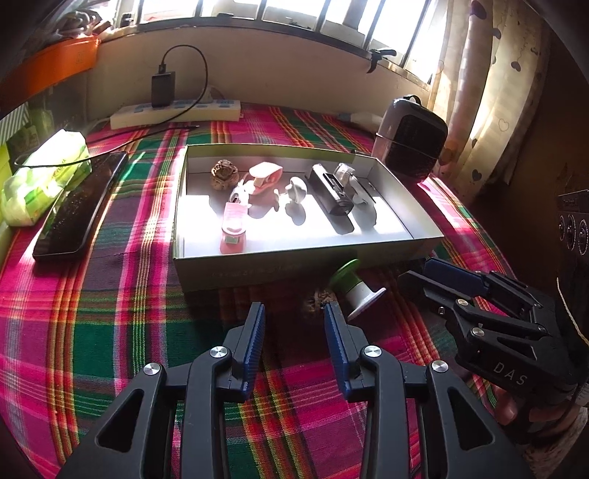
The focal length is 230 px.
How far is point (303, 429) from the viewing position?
0.330ft

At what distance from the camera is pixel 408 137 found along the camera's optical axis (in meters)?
0.280

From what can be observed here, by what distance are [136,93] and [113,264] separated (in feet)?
1.516

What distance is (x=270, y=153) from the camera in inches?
9.16

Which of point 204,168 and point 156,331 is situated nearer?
point 156,331

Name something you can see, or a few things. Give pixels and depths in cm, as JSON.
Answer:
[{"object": "plaid cloth", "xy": [110, 313], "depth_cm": 11.1}, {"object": "box", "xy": [427, 240], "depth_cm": 18.8}]

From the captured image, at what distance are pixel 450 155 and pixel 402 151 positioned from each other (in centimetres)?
26.3

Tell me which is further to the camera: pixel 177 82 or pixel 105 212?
pixel 177 82

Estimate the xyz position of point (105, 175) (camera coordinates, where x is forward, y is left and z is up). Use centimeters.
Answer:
(17.3, 20.6, 8.2)

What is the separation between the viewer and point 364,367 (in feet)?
0.242

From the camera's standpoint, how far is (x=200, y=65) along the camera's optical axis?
33.8 centimetres

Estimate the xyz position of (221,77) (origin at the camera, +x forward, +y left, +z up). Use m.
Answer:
(0.380, 0.163, 0.385)

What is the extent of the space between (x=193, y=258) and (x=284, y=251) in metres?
0.052

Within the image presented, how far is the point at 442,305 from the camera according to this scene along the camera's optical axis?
109 mm

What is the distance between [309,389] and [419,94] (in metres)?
0.791

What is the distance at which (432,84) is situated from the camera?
0.396 meters

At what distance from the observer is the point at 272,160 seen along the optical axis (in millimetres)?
239

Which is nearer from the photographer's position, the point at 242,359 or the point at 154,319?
the point at 242,359
